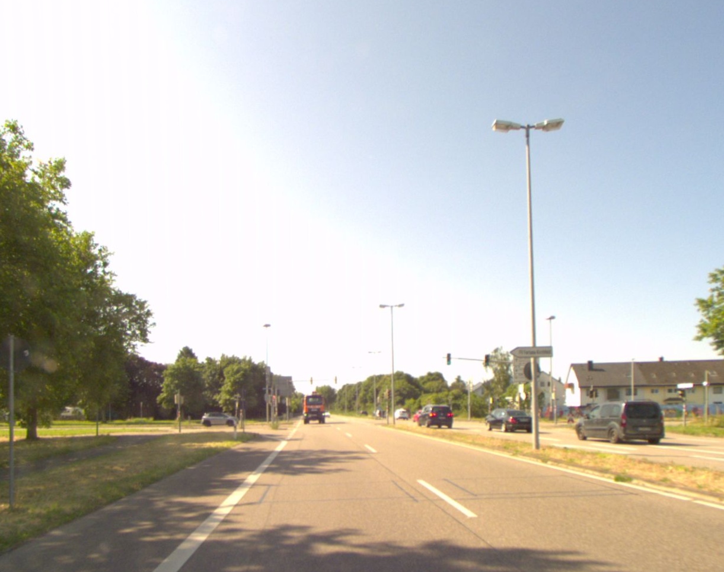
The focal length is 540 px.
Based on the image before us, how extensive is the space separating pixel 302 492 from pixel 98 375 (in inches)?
1130

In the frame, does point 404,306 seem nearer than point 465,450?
No

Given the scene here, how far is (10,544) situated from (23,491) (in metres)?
6.00

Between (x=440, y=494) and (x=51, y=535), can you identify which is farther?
(x=440, y=494)

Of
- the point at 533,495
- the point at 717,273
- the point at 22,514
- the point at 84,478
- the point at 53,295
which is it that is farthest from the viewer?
the point at 717,273

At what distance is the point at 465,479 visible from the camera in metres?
11.7

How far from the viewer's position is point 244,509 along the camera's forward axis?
28.0 feet

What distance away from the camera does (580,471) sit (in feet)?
39.8

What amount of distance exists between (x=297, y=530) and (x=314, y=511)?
132 cm

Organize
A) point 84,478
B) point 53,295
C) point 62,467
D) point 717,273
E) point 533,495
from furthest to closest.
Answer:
point 717,273 > point 53,295 > point 62,467 > point 84,478 > point 533,495

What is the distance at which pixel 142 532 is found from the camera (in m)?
7.03

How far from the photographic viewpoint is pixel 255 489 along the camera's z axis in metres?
10.8

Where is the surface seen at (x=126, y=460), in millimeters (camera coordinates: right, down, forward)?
(-8511, 6056, 17694)

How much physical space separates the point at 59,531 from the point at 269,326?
194ft

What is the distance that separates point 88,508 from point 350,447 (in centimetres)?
1421

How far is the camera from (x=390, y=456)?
17588 mm

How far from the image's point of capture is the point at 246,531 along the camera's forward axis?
272 inches

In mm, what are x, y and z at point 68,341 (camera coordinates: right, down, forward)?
(-11082, 1982, 19363)

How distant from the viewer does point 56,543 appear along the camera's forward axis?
6.44 meters

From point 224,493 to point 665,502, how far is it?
26.1 ft

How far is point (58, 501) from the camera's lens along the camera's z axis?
9.40 metres

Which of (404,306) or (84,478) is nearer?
(84,478)

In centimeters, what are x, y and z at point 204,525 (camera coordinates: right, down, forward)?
(-240, 353, 734)
